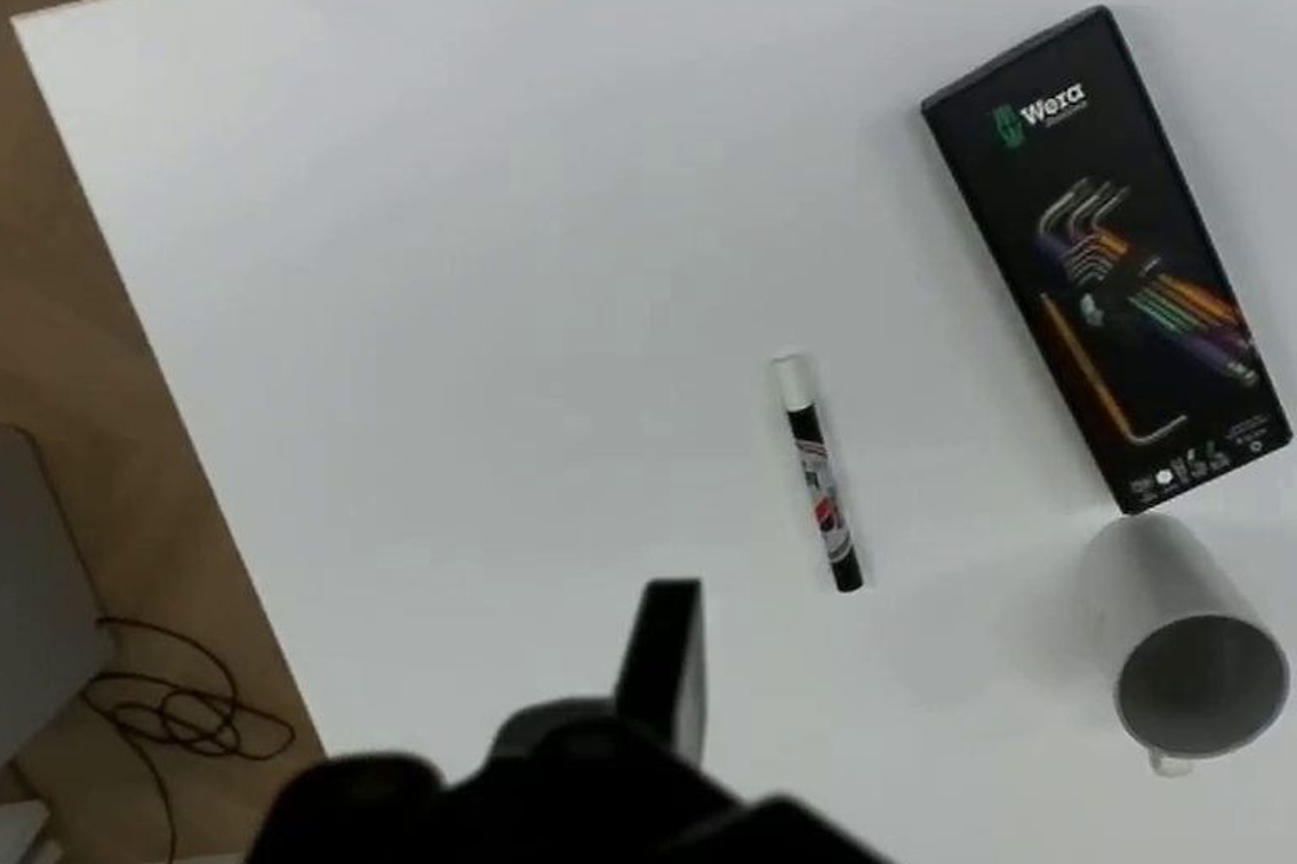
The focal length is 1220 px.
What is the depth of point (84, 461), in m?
1.505
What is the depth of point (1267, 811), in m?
0.785
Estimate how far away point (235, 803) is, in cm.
169.9
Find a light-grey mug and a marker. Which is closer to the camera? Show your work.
Light-grey mug: at (1174, 607), depth ≈ 58.0 cm
Marker: at (821, 476), depth ≈ 69.5 cm
Compare the depths: 58.0 < 69.5
Answer: light-grey mug
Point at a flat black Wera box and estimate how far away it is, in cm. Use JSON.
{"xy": [1109, 262], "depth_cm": 61.0}
